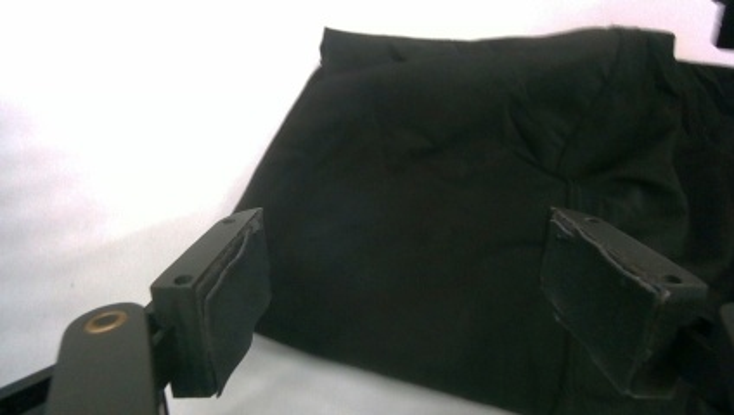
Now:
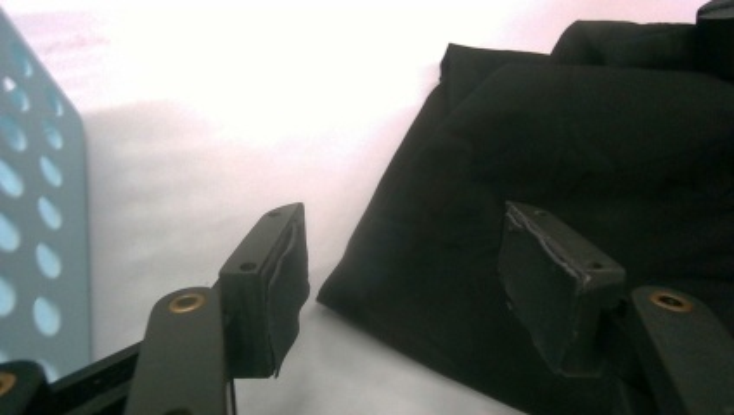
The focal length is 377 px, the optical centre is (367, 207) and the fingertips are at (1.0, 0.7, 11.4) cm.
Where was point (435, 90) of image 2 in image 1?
[317, 74]
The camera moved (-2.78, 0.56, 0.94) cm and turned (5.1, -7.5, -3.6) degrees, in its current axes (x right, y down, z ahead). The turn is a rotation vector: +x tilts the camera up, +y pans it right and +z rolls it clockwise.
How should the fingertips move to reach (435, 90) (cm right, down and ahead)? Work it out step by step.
In image 1: (317, 74)
Lens distortion: small
Without the rotation = (317, 74) rotated by (-5.1, 7.5, 3.6) degrees = (374, 110)
Disparity in x = 374 - 435 = -61 px
Pixels from centre = 374 - 367 = 7 px
Depth = (focal length * move right - pixels from centre * move ahead) / disparity = (377 * (-2.78) - 7 * 0.94) / (-61) = (-1048.06 - 6.58) / (-61) = -1054.64 / (-61) = 17.3 cm
Right of the camera = (x - centre x) * depth / focal length = (435 - 367) * 17.3 / 377 = 3.1 cm
Down from the camera = (y - centre y) * depth / focal length = (90 - 207) * 17.3 / 377 = -5.4 cm
Offset = (right, down, depth) - fingertips = (3.1, -5.4, 17.3) - (1.0, 0.7, 11.4) = (2.1, -6.1, 5.9) cm
Between the fingers? no
